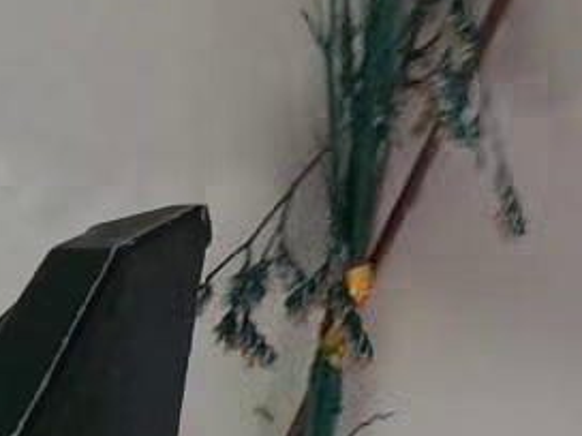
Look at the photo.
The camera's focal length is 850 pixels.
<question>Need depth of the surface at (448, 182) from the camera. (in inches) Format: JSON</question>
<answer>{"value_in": 5.5}</answer>
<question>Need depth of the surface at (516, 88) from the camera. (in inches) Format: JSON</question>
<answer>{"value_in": 5.3}</answer>
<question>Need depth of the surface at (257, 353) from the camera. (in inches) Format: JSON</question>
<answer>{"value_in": 5.8}</answer>
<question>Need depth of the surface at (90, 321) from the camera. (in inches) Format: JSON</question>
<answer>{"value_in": 2.8}</answer>
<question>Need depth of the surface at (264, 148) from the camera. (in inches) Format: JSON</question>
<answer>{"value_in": 5.5}</answer>
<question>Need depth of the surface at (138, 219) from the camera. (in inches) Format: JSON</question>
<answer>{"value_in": 3.9}</answer>
